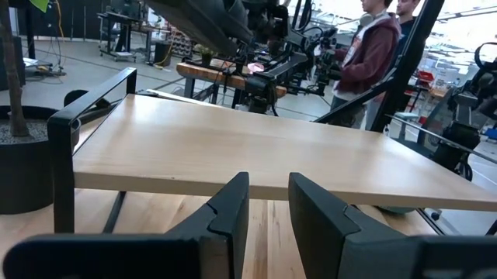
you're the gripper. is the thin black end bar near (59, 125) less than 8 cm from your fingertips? no
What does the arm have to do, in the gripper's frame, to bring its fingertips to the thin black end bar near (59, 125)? 10.3 cm to the left / 2.2 cm up / 1.9 cm forward
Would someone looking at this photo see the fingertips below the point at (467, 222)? no
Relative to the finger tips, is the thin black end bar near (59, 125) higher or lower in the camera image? higher
